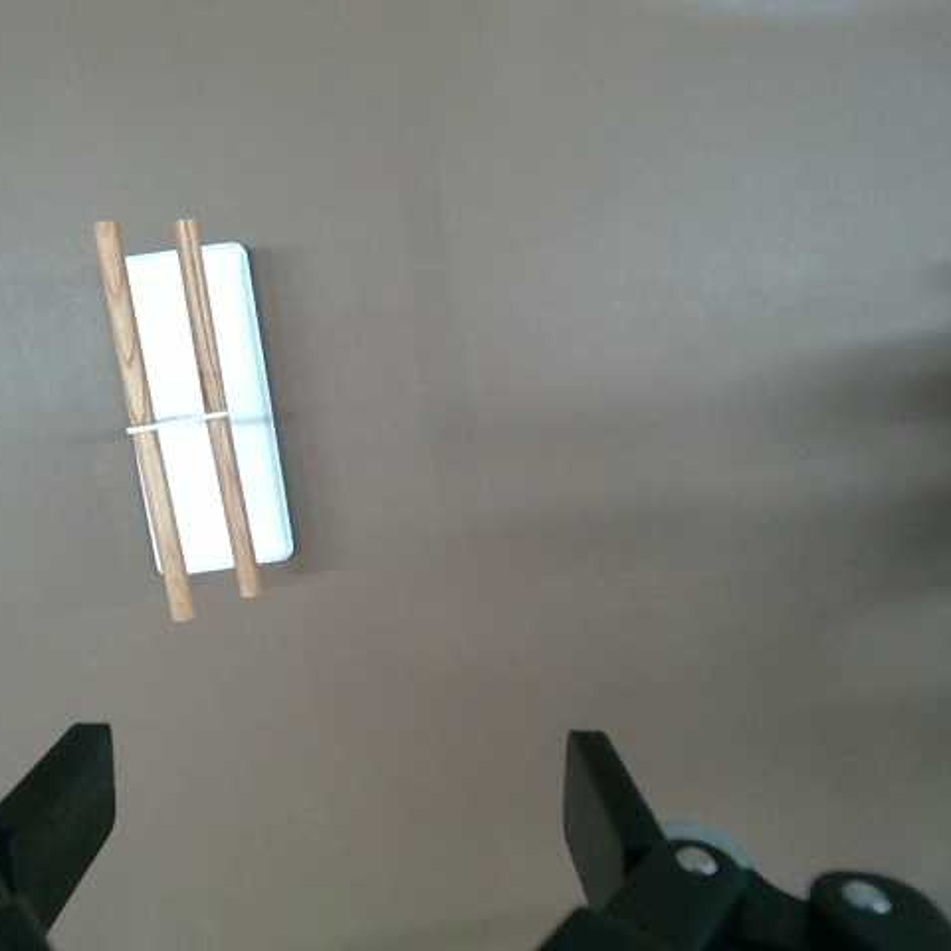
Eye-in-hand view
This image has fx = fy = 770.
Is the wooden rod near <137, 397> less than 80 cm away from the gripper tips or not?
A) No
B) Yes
B
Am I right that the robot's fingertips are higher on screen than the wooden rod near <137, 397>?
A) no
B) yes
A
